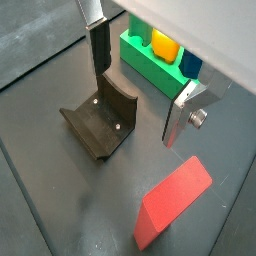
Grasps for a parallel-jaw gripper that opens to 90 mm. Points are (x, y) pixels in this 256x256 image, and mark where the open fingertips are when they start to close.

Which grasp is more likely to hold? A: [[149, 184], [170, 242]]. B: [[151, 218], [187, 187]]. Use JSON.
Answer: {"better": "A", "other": "too_narrow"}

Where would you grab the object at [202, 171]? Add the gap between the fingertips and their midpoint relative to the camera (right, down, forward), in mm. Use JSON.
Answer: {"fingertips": [[156, 176], [185, 231]], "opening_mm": 48, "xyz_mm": [47, 58, 162]}

